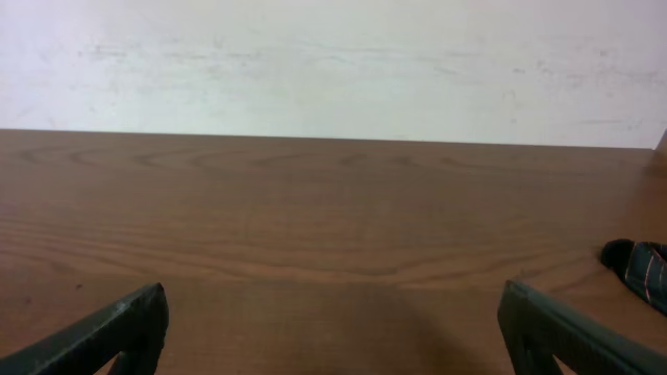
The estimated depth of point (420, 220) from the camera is 16.1 inches.
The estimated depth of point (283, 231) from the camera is 15.3 inches.
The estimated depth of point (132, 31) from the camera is 21.2 inches.
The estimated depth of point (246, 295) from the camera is 12.1 inches.
